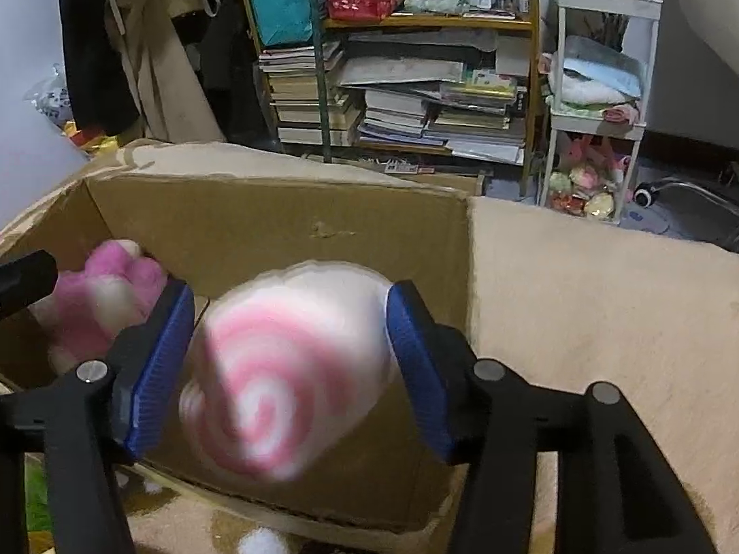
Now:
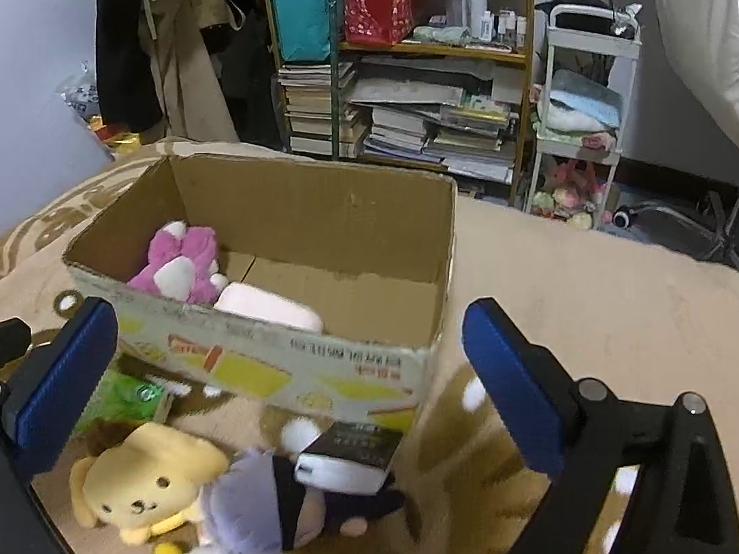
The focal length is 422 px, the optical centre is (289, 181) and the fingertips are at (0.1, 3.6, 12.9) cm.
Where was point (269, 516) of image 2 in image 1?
out of view
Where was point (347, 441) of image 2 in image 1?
out of view
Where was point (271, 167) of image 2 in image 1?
[208, 189]
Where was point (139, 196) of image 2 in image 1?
[50, 235]
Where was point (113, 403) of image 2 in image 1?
[31, 505]
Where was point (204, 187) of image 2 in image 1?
[133, 216]
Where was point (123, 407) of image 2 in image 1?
[39, 510]
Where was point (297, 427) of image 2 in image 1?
[258, 540]
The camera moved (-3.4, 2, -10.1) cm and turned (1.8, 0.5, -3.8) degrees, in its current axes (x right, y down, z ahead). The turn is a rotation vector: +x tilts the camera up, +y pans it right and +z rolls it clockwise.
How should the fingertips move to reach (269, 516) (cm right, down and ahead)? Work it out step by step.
Match in image 1: out of view, so can't triangulate
Depth ≈ 16.5 cm
Right of the camera ≈ -1.1 cm
Down from the camera ≈ 17.2 cm
From the fingertips = (right, down, depth) − fingertips = (-1.1, 17.2, 16.5) − (0.1, 3.6, 12.9) = (-1.2, 13.6, 3.6) cm
Would closing now pinch that exact spot? no
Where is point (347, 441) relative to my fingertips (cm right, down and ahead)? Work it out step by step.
Match in image 1: out of view, so can't triangulate
Depth ≈ 20.6 cm
Right of the camera ≈ 3.3 cm
Down from the camera ≈ 14.8 cm
From the fingertips = (right, down, depth) − fingertips = (3.3, 14.8, 20.6) − (0.1, 3.6, 12.9) = (3.2, 11.2, 7.7) cm
Would closing now pinch that exact spot? no
